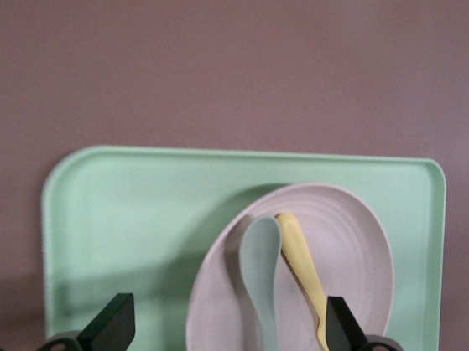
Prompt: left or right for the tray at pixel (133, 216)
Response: left

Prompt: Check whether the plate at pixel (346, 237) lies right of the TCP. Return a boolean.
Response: True

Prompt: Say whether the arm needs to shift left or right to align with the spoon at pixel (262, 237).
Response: right

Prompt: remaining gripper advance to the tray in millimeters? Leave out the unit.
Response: 48

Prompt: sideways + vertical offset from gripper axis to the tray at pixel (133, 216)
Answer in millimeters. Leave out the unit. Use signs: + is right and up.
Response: -65, 42

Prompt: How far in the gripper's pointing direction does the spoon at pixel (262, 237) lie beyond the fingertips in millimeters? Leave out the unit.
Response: 78

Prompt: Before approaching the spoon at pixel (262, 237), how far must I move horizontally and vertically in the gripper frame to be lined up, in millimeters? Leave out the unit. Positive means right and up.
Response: 18, 21

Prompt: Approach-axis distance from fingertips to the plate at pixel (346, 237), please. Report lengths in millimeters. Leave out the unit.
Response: 120

